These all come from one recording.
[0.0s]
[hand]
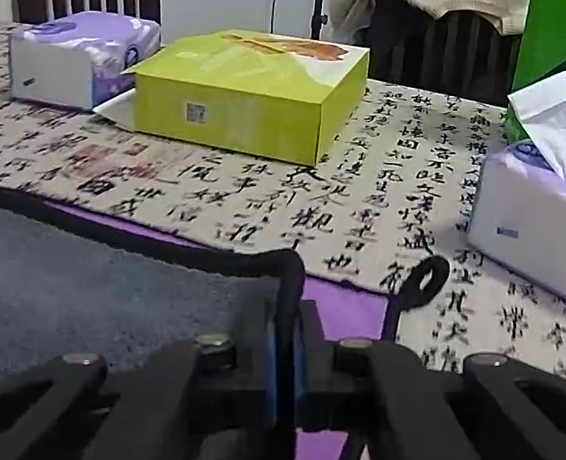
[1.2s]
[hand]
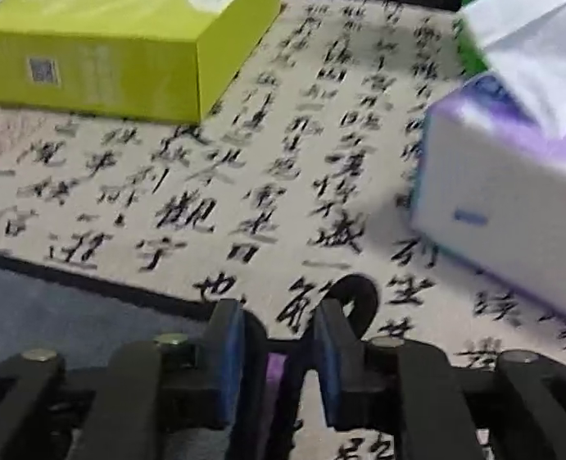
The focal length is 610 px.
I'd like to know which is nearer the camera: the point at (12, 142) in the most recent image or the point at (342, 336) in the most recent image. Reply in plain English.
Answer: The nearer one is the point at (342, 336) in the most recent image.
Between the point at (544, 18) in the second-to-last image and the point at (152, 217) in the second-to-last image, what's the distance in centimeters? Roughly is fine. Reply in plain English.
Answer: approx 36 centimeters
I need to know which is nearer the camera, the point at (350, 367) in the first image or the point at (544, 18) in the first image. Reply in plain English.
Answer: The point at (350, 367) in the first image is nearer the lens.
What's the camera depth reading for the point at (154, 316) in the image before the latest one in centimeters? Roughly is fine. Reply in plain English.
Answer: The camera is 18 centimeters from the point at (154, 316) in the image before the latest one.
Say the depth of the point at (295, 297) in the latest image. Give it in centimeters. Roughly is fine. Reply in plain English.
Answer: Approximately 23 centimeters.
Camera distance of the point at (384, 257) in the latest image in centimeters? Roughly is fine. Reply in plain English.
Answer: Maybe 25 centimeters.
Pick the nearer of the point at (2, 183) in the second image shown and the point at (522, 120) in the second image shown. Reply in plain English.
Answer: The point at (522, 120) in the second image shown is in front.
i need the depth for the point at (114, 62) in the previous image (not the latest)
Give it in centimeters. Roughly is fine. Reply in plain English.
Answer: About 52 centimeters.
